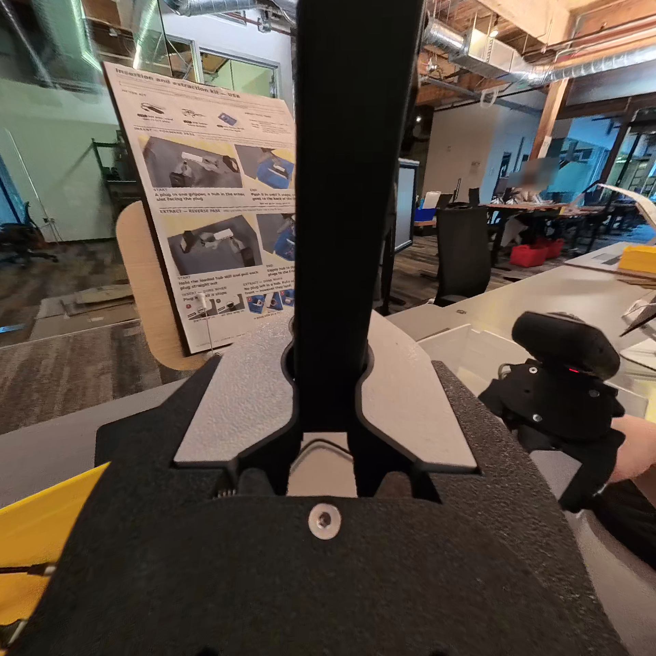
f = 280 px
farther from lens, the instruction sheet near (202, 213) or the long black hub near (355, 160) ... The instruction sheet
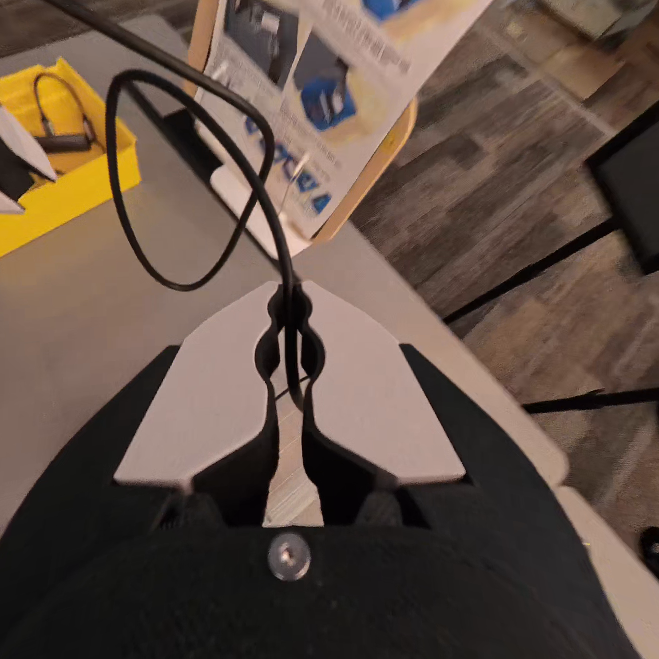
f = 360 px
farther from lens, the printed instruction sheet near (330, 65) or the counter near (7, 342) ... The counter
